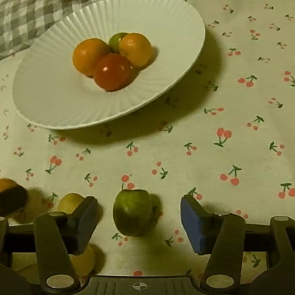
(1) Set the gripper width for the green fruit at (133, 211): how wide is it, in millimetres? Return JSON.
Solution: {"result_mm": 27}
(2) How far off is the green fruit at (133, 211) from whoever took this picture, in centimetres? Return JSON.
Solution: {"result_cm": 17.8}
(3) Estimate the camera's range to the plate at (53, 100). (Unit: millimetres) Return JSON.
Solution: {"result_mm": 266}
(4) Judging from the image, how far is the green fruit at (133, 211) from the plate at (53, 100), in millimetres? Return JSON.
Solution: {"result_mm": 150}
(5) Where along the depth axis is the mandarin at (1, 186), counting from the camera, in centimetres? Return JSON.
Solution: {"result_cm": 18.5}
